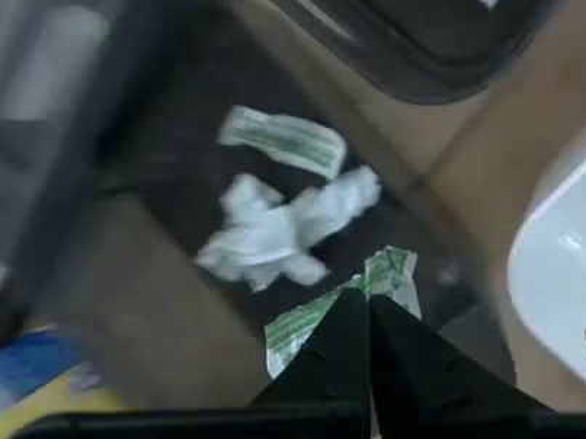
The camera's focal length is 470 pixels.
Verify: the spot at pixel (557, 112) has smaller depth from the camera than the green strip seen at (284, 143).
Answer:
Yes.
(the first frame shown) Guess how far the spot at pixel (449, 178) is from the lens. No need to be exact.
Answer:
~8 inches.
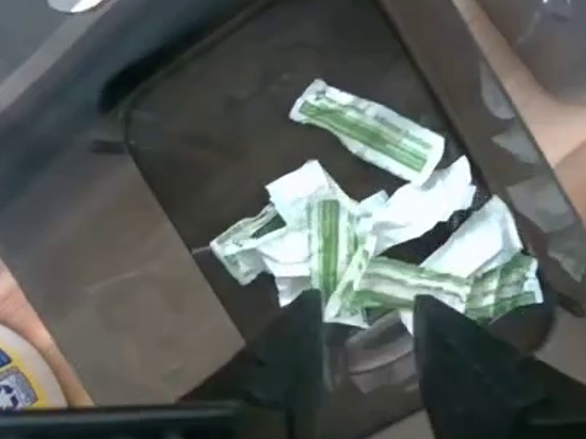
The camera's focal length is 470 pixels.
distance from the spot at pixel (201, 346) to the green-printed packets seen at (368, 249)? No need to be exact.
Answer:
~4 inches.
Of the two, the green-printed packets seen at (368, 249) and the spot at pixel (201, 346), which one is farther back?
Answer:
The spot at pixel (201, 346).
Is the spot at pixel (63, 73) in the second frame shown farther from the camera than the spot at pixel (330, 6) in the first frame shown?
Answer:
No.
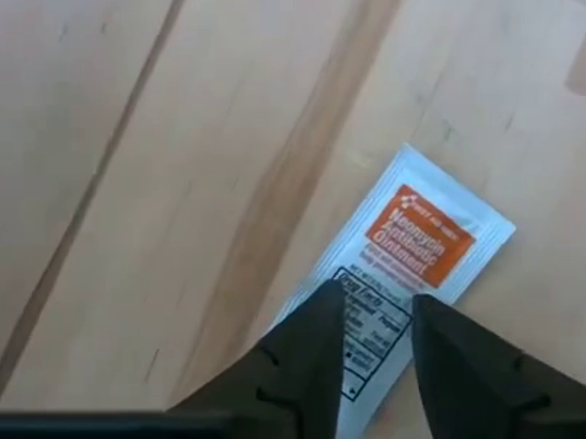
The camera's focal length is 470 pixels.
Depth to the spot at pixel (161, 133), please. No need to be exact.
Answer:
~3 inches.
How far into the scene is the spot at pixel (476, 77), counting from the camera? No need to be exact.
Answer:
~3 inches.
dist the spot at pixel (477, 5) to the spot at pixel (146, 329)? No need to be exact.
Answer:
~3 inches.
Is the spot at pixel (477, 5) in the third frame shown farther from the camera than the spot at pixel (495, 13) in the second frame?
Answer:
No.
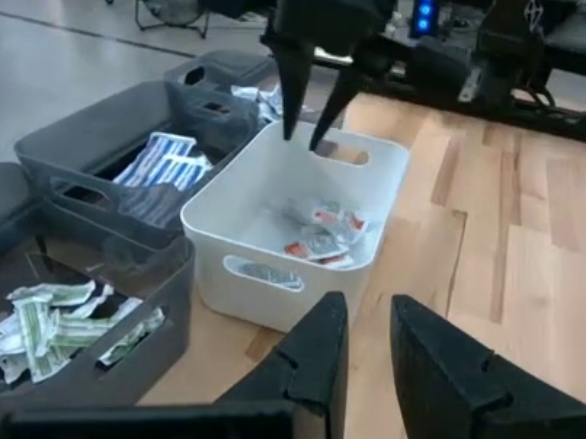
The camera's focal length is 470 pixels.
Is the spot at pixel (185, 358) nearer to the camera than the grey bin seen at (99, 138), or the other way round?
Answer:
The spot at pixel (185, 358).
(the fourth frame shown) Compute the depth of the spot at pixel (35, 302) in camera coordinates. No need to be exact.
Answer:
~13 inches.
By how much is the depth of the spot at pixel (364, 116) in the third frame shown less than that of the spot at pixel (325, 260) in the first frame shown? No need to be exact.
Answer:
6 inches.
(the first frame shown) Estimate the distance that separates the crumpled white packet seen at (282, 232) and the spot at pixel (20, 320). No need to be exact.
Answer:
~9 inches.
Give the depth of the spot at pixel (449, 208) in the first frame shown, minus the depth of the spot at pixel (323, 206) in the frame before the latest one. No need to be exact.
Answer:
5 inches.
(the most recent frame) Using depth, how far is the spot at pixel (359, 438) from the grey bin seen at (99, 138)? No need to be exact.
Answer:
~13 inches.
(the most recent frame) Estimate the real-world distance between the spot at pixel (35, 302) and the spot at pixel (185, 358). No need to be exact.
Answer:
~4 inches.
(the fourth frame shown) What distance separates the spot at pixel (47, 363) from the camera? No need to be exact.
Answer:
~12 inches.
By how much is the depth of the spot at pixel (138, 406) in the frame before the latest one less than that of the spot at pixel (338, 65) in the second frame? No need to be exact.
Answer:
4 inches.
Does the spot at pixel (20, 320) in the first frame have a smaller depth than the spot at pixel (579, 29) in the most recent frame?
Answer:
Yes.
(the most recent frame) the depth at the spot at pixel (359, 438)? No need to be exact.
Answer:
~11 inches.
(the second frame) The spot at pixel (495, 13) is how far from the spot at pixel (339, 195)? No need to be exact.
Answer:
~4 inches.
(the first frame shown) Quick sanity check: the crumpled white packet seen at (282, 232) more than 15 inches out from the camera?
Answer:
No.
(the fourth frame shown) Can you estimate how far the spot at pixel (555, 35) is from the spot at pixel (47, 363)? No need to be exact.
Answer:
~24 inches.
